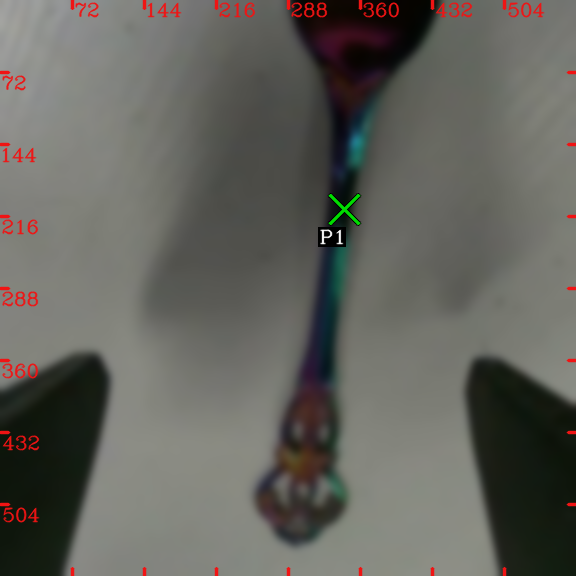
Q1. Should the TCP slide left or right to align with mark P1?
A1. Right.

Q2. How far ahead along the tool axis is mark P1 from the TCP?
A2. 24 millimeters.

